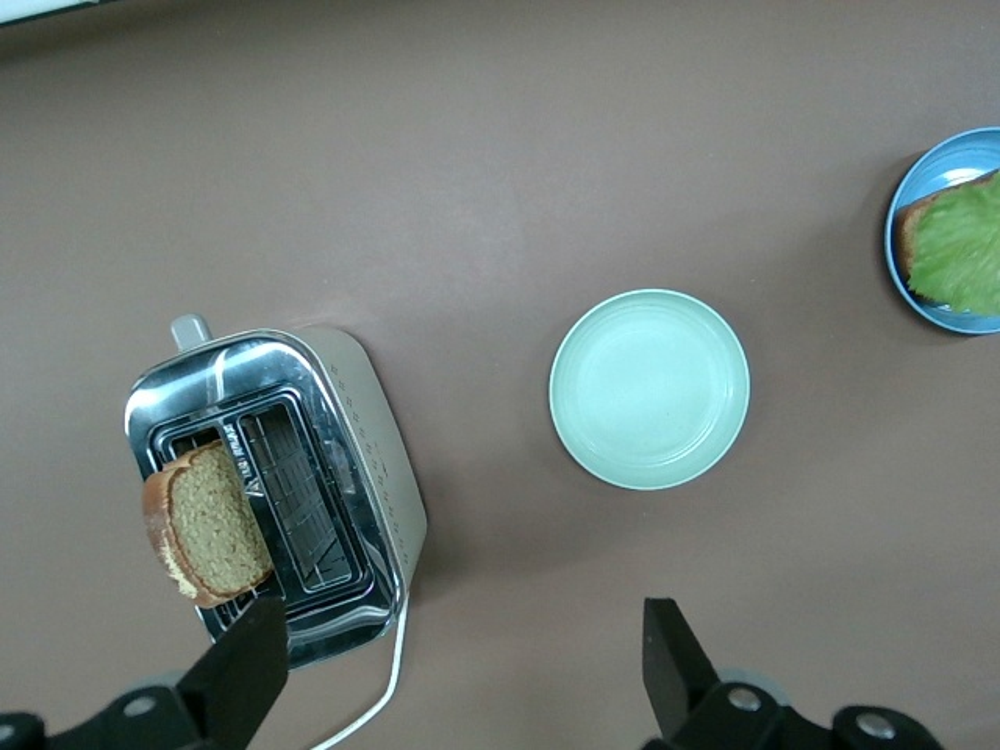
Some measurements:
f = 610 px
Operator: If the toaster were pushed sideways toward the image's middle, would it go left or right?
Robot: Right
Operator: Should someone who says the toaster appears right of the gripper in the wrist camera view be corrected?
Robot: Yes
